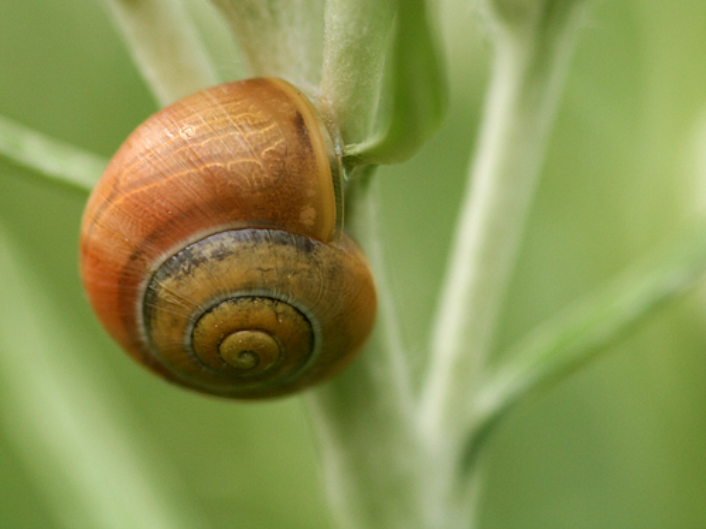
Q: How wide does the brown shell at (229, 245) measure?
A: 1.8 cm
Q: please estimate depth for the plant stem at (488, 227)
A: 12.6 cm
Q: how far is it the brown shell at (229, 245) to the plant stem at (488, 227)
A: 2.6 cm
